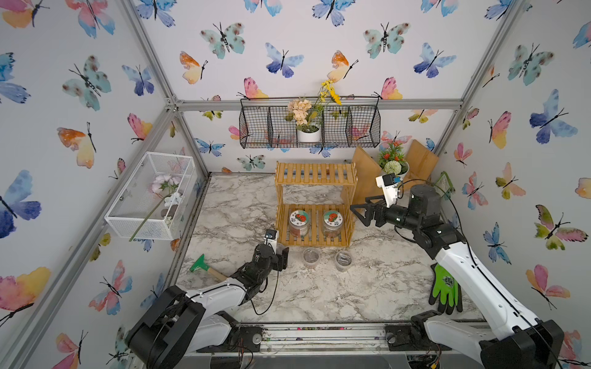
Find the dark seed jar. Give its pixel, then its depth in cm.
(343, 259), 87.3 cm
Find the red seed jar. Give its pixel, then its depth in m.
(311, 257), 0.873 m
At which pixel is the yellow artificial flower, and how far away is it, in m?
(328, 90), 0.834 m
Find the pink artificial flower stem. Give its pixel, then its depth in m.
(170, 182), 0.754 m
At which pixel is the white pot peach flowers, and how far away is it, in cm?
(308, 126), 91.3 cm
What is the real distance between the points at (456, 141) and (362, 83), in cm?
50.7
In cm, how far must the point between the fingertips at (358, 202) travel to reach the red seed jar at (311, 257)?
29.1
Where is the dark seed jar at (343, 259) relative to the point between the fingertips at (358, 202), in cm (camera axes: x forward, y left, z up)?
13.9, 2.4, -21.7
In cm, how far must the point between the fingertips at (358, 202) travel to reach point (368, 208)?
9.6
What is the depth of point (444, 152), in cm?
111.5
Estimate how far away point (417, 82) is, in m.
0.90
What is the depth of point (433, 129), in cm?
106.7
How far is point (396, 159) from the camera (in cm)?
97.3
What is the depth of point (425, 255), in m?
0.94
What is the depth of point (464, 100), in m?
0.94
